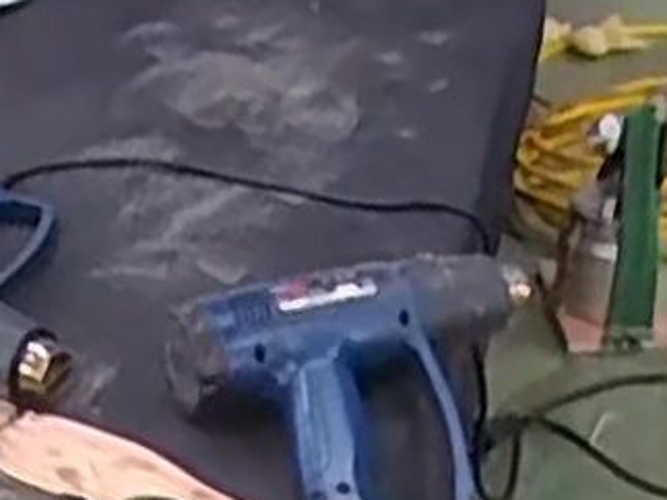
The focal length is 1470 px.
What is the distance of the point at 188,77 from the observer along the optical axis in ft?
4.328

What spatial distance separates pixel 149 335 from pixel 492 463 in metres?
0.478

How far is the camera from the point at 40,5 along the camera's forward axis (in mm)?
1535

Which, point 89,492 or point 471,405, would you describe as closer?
point 89,492

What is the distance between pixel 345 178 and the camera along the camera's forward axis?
1134 millimetres

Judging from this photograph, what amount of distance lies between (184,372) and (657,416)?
652 millimetres

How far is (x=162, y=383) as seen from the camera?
0.936 metres

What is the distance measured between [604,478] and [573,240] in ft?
0.932

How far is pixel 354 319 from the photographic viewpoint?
2.995 ft

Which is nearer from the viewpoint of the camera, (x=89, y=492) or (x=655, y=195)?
(x=89, y=492)

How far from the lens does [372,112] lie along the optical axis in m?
1.232

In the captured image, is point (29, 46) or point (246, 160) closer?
point (246, 160)

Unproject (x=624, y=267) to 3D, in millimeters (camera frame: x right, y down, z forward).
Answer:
(299, 19, 1534)

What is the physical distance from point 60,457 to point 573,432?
674 millimetres

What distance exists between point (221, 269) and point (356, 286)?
172 millimetres

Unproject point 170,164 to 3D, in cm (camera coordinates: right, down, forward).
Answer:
(-13.2, -6.9, 118.8)

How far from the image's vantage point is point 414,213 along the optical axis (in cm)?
111.0

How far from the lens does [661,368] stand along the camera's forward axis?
148.8 cm

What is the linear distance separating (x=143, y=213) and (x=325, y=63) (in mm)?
298

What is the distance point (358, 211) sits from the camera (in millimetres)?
1117

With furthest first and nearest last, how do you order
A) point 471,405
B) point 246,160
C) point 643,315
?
point 643,315
point 471,405
point 246,160

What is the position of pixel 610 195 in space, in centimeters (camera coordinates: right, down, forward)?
(27.9, -5.4, 151.2)

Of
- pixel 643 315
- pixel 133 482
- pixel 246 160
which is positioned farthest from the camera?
pixel 643 315
